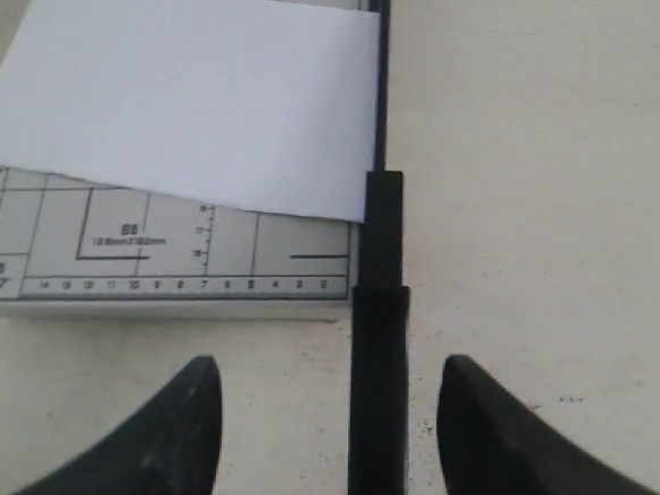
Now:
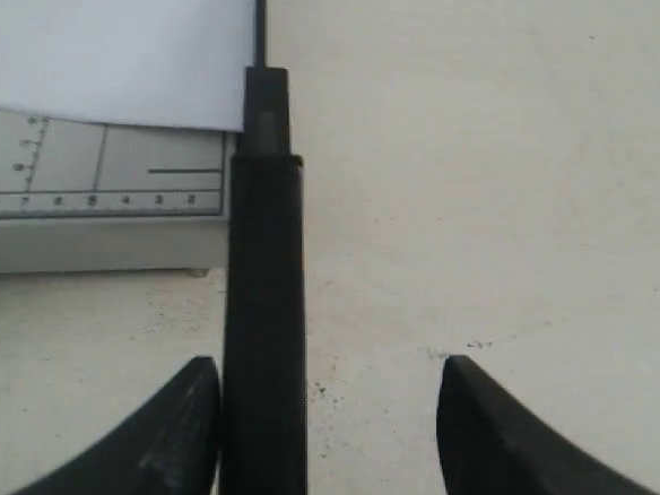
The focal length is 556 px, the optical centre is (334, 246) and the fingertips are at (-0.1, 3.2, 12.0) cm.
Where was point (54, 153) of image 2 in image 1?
[221, 239]
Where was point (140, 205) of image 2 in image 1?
[286, 289]
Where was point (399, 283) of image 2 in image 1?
[501, 336]
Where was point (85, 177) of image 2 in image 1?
[245, 263]
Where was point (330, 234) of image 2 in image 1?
[441, 286]
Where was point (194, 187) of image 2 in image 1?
[326, 272]
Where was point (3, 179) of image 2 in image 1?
[187, 263]
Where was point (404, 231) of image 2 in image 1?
[508, 285]
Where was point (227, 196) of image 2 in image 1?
[352, 282]
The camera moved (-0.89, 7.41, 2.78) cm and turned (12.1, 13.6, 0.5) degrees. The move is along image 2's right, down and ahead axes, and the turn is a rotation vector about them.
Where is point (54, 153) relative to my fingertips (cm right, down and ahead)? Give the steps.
Match in image 1: (221, 239)
Lens distortion: small
Without the rotation = (221, 239) rotated by (-12.1, -13.6, -0.5) degrees = (70, 365)
Parallax in y = 365 - 153 = 212 px
Pixels from centre = 365 - 246 = 119 px
Depth = (focal length * move down - pixels from centre * move ahead) / parallax = (556 * 7.41 - 119 * 2.78) / 212 = (4119.96 - 330.82) / 212 = 3789.14 / 212 = 17.9 cm
Right of the camera = (x - centre x) * depth / focal length = (54 - 334) * 17.9 / 556 = -9.0 cm
Down from the camera = (y - centre y) * depth / focal length = (153 - 246) * 17.9 / 556 = -3.0 cm
Offset = (right, down, depth) - fingertips = (-9.0, -3.0, 17.9) - (-0.1, 3.2, 12.0) = (-8.9, -6.2, 5.9) cm
Between the fingers? no
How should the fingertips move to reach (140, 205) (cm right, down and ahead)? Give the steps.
Match in image 1: (286, 289)
Lens distortion: small
Without the rotation = (286, 289) rotated by (-12.1, -13.6, -0.5) degrees = (143, 418)
Parallax in y = 418 - 205 = 213 px
Pixels from centre = 418 - 246 = 172 px
Depth = (focal length * move down - pixels from centre * move ahead) / parallax = (556 * 7.41 - 172 * 2.78) / 213 = (4119.96 - 478.16) / 213 = 3641.8 / 213 = 17.1 cm
Right of the camera = (x - centre x) * depth / focal length = (140 - 334) * 17.1 / 556 = -6.0 cm
Down from the camera = (y - centre y) * depth / focal length = (205 - 246) * 17.1 / 556 = -1.3 cm
Offset = (right, down, depth) - fingertips = (-6.0, -1.3, 17.1) - (-0.1, 3.2, 12.0) = (-5.9, -4.5, 5.1) cm
Between the fingers? no
